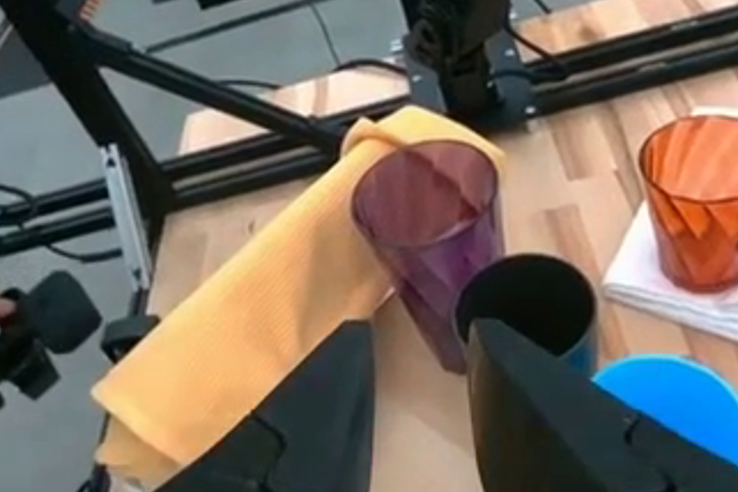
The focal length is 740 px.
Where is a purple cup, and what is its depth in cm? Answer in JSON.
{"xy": [424, 203], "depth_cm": 52.4}
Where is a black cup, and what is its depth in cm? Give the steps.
Position in the image: (527, 293)
Edges: (466, 287), (595, 323)
Span in pixels = sqrt((595 - 466)^2 + (323 - 287)^2) = 134 px
True span: about 7.4 cm
Distance from the camera = focal length * true span / span in pixels = 740 * 7.4 / 134 = 40.9 cm
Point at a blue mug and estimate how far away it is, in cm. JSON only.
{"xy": [674, 389], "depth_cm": 40.5}
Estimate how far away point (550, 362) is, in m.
0.089
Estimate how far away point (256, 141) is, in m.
0.861
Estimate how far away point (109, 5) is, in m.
3.521
